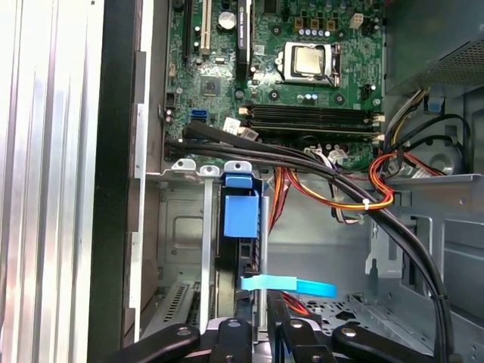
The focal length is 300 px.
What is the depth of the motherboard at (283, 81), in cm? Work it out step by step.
Actual size ~ 24.6 cm
Opposite edges: (167, 80), (381, 83)
Size in pixels = sqrt((381 - 167)**2 + (83 - 80)**2) = 214 px
Depth = focal length * actual size / size in pixels = 300 * 24.6 / 214 = 34.5 cm
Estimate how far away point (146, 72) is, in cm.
17.8
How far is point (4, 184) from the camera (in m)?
0.329
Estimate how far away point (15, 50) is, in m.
0.335
